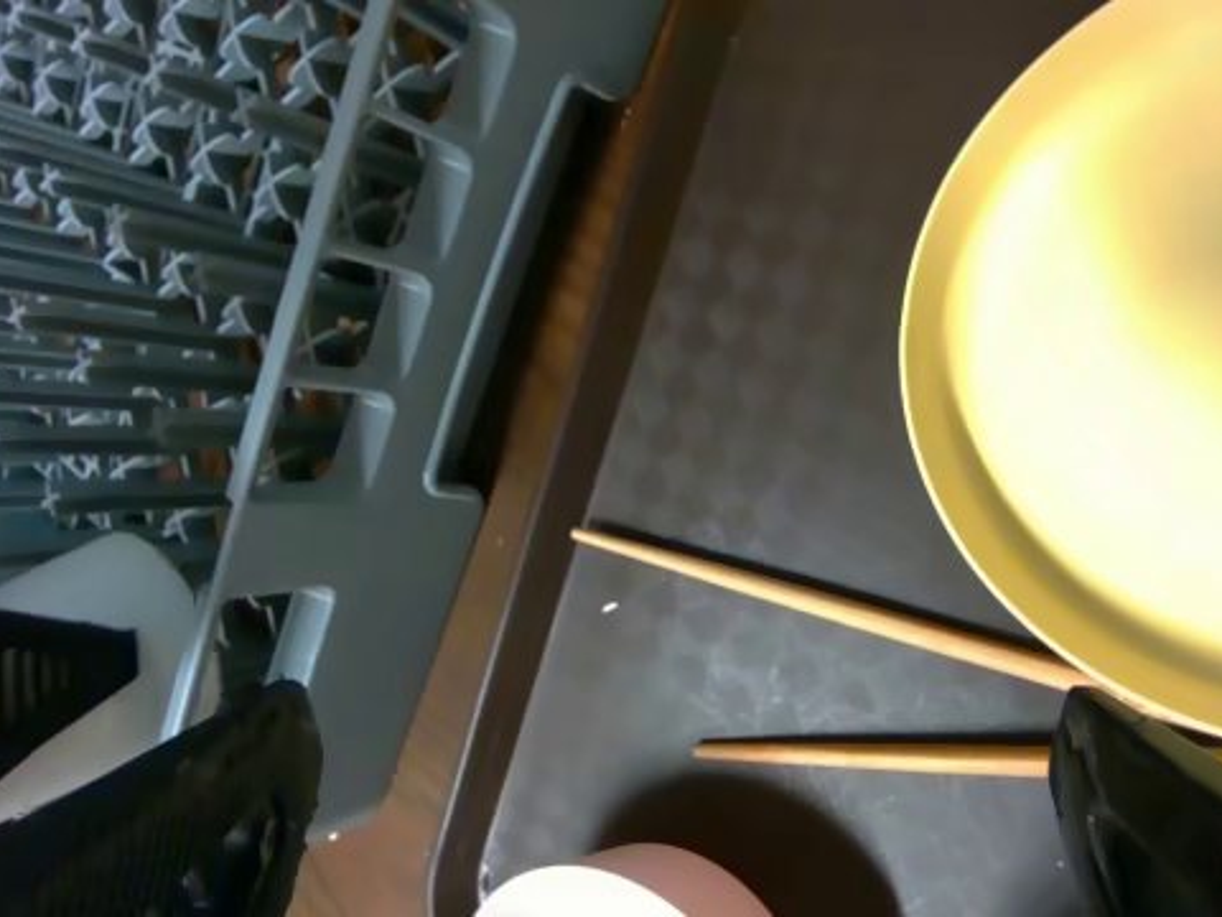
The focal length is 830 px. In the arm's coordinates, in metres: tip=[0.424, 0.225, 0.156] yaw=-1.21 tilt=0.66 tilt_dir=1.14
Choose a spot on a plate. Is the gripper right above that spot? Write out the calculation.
Plate: at (1200, 309)
Spot straight below the gripper: (945, 590)
Offset right in the image ~ 0.061 m
Offset up in the image ~ 0.074 m
Image right, in the arm's axes = (cos(yaw), sin(yaw)) = (cos(-1.21), sin(-1.21)) = (0.353, -0.936)
Image up, in the arm's axes = (-sin(yaw), cos(yaw)) = (0.936, 0.353)
Move = offset right * image right + offset up * image up = 0.061 * (0.353, -0.936) + 0.074 * (0.936, 0.353) = (0.091, -0.031) m
Goal = tip + move = (0.424, 0.225) + (0.091, -0.031) = (0.515, 0.194) m
Distance to move = sqrt(0.091**2 + (-0.031)**2) = 0.096 m
Lined up (within 0.02 m)? 0.096 >= 0.02, so no
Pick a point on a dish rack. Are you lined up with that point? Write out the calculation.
Dish rack: at (250, 233)
Spot straight below the gripper: (945, 590)
Offset right in the image ~ -0.293 m
Offset up in the image ~ 0.136 m
Image right, in the arm's axes = (cos(yaw), sin(yaw)) = (cos(-1.21), sin(-1.21)) = (0.353, -0.936)
Image up, in the arm's axes = (-sin(yaw), cos(yaw)) = (0.936, 0.353)
Move = offset right * image right + offset up * image up = -0.293 * (0.353, -0.936) + 0.136 * (0.936, 0.353) = (0.024, 0.322) m
Goal = tip + move = (0.424, 0.225) + (0.024, 0.322) = (0.448, 0.547) m
Distance to move = sqrt(0.024**2 + 0.322**2) = 0.323 m
Lined up (within 0.02 m)? 0.323 >= 0.02, so no
